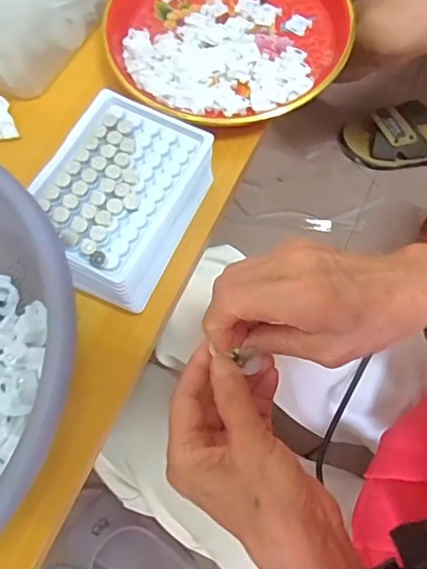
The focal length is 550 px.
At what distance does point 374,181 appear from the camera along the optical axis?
98.5 centimetres

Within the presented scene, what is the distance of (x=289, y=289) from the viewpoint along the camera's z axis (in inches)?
10.58

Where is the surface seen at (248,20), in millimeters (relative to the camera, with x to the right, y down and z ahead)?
(34, -249, 506)

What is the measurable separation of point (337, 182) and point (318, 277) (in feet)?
2.518

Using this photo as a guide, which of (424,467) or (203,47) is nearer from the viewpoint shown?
(424,467)

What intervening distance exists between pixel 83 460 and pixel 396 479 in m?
0.225

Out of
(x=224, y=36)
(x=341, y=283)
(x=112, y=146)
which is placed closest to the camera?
(x=341, y=283)

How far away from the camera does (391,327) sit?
0.282 metres

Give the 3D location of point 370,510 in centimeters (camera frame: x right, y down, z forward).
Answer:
(11.3, 16.1, 38.9)

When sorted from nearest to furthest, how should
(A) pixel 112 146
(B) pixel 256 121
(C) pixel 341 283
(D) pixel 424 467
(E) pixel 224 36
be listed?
(C) pixel 341 283 < (D) pixel 424 467 < (A) pixel 112 146 < (B) pixel 256 121 < (E) pixel 224 36

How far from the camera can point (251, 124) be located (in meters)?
0.448

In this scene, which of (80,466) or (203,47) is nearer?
(80,466)

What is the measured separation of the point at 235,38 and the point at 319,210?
1.729 ft

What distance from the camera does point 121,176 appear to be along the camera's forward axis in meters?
0.389

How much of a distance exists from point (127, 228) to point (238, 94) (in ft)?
0.595

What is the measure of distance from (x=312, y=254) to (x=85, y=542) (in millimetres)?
677

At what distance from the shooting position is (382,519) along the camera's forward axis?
376mm

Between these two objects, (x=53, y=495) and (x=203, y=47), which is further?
(x=203, y=47)

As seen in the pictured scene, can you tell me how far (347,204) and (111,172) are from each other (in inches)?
26.56

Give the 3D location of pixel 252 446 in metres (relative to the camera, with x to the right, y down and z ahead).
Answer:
(0.020, 0.079, 0.269)

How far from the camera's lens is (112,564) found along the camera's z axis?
80.2cm

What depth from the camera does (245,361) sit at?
324mm

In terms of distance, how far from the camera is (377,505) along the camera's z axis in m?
0.381
